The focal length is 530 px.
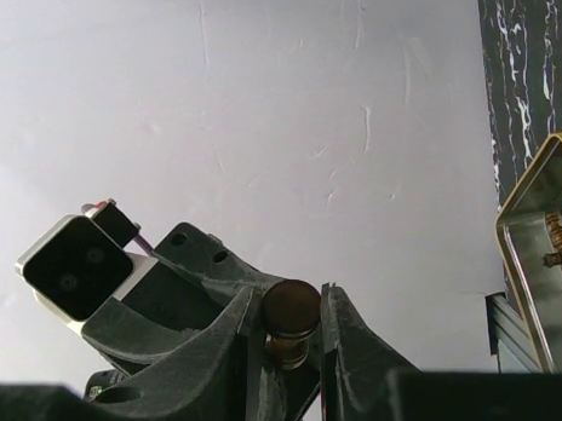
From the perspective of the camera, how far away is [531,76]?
1.646 ft

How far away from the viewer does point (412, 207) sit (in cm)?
70.2

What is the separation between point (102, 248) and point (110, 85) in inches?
17.83

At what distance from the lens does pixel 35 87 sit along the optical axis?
675 millimetres

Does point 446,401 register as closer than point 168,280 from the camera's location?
Yes

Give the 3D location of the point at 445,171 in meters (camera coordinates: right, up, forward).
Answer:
(0.220, 0.052, 0.690)

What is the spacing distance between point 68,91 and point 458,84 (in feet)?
1.61

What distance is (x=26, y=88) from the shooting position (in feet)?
2.22

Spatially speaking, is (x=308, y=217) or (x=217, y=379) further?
(x=308, y=217)

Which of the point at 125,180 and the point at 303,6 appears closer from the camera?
the point at 303,6

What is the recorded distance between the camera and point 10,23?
660mm

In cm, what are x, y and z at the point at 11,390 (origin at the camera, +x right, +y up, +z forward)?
(-1.7, -1.2, 3.4)

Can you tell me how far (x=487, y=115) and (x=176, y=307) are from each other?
54.4cm

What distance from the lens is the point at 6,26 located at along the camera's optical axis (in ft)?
2.17

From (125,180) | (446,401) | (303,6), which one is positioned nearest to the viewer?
(446,401)

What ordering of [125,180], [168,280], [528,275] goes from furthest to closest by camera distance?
[125,180] > [528,275] > [168,280]

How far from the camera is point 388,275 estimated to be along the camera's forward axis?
0.72 m

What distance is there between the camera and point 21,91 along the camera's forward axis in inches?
26.62

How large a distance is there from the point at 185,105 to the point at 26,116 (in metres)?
0.20

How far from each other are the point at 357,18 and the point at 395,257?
314 mm

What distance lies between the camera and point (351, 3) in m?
0.65

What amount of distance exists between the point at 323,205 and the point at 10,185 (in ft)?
1.33

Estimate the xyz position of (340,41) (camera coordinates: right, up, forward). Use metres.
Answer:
(0.076, 0.209, 0.659)
